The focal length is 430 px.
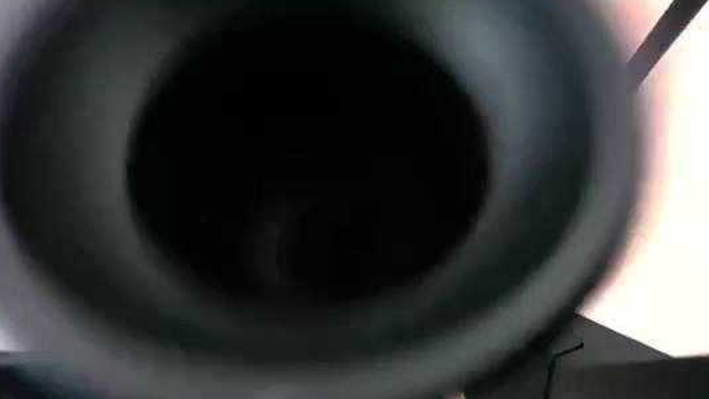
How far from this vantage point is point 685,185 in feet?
0.65

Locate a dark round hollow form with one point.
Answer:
(301, 173)

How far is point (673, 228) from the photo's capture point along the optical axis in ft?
0.62

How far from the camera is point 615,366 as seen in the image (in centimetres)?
5.0

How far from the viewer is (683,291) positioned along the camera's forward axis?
0.18m

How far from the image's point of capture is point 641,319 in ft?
0.58

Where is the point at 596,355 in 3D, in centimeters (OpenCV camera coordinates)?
(3.3, 2.2, 6.1)

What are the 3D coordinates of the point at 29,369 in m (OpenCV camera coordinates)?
(-0.026, 0.014, 0.033)

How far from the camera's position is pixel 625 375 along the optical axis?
48 mm

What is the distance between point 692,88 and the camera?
224 mm

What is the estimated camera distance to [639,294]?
0.18 meters
